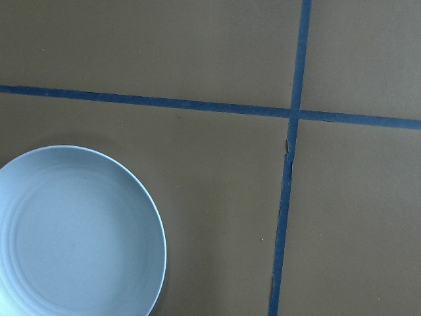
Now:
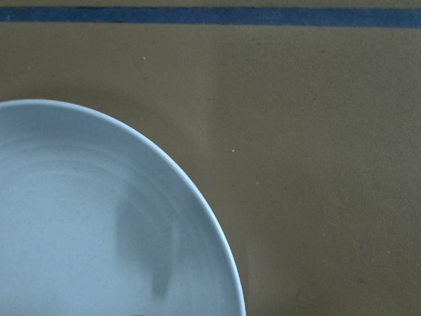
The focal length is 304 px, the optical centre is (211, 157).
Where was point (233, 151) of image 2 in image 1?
[166, 170]
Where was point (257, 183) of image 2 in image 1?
[177, 186]
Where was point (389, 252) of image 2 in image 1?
[237, 219]
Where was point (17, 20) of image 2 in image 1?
[51, 96]
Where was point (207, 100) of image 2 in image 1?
[153, 144]
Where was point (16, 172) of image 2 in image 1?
[53, 179]
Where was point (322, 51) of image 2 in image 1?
[208, 123]
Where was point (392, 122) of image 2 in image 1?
[239, 158]
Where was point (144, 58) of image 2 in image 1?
[121, 121]
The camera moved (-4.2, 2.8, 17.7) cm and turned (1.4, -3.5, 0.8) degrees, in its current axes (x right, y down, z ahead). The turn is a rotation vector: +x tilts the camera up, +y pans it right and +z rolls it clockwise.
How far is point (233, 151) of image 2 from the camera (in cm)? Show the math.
Match in image 1: (166, 170)
Lens distortion: small
Without the rotation = (166, 170) rotated by (-1.4, 3.5, -0.8) degrees = (185, 178)
Disparity in x = 185 - 233 = -48 px
Pixels from centre = 185 - 211 = -26 px
Depth = (focal length * move right - pixels from centre * move ahead) / disparity = (304 * (-4.2) - (-26) * 17.7) / (-48) = (-1276.8 - (-460.2)) / (-48) = -816.6 / (-48) = 17.0 cm
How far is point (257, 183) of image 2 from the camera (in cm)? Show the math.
Match in image 1: (177, 186)
Lens distortion: small
Without the rotation = (177, 186) rotated by (-1.4, 3.5, -0.8) degrees = (196, 194)
Disparity in x = 196 - 257 = -61 px
Pixels from centre = 196 - 211 = -15 px
Depth = (focal length * move right - pixels from centre * move ahead) / disparity = (304 * (-4.2) - (-15) * 17.7) / (-61) = (-1276.8 - (-265.5)) / (-61) = -1011.3 / (-61) = 16.6 cm
